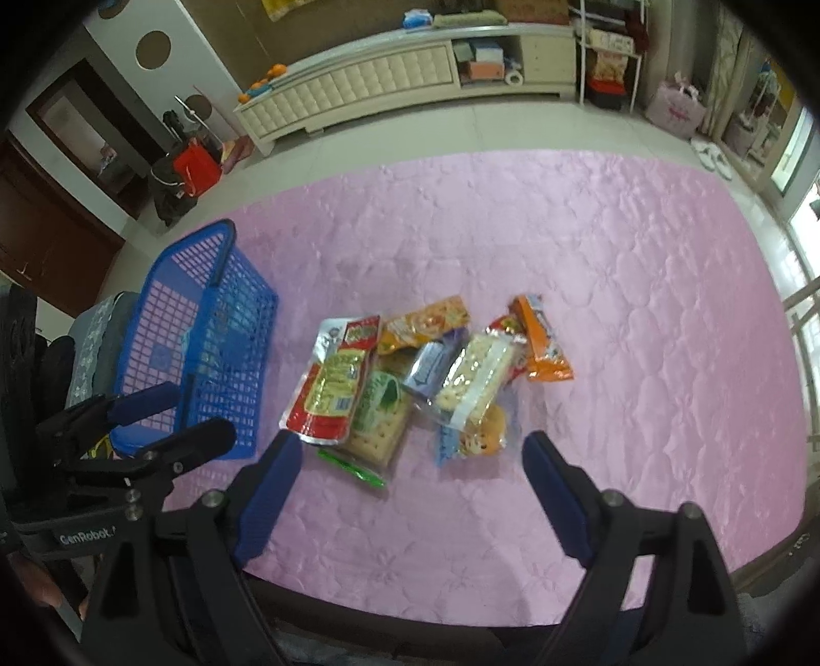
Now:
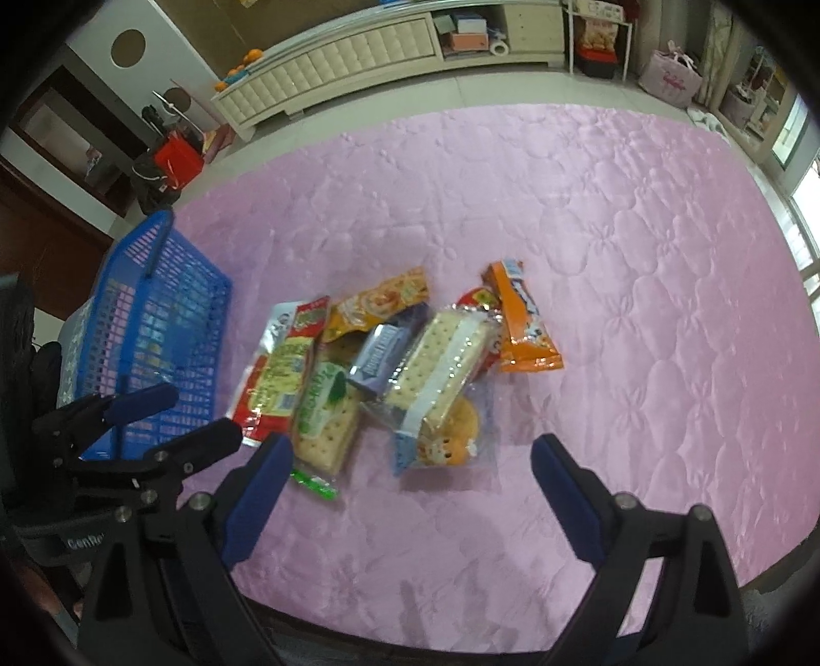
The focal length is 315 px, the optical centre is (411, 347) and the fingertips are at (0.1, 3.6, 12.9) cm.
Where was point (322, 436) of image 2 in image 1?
[375, 434]
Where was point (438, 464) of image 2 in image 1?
[476, 455]
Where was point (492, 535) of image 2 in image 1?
[515, 519]
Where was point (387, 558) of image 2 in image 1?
[424, 540]
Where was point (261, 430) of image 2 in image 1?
[316, 429]
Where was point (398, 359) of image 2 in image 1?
[444, 370]
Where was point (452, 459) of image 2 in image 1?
[487, 450]
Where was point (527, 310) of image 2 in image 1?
[546, 335]
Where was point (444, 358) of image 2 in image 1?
[481, 371]
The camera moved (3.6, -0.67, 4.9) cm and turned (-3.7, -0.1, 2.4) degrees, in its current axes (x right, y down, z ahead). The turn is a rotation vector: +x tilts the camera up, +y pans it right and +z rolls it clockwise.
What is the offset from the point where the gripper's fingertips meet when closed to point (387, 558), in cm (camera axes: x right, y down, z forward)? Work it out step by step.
In image 1: (424, 540)
Lens distortion: too large to triangulate
Estimated depth ≈ 19.2 cm
Right of the camera ≈ -1.7 cm
Down from the camera ≈ 15.3 cm
From the fingertips = (right, down, depth) − fingertips = (-1.7, 15.3, 19.2) − (0.1, 3.6, 12.9) = (-1.8, 11.7, 6.3) cm
Between the fingers? no
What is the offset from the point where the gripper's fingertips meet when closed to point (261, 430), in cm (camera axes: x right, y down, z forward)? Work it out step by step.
In image 1: (316, 429)
Lens distortion: too large to triangulate
Estimated depth ≈ 21.8 cm
Right of the camera ≈ -11.6 cm
Down from the camera ≈ 6.4 cm
From the fingertips = (right, down, depth) − fingertips = (-11.6, 6.4, 21.8) − (0.1, 3.6, 12.9) = (-11.7, 2.8, 8.9) cm
Between the fingers? no
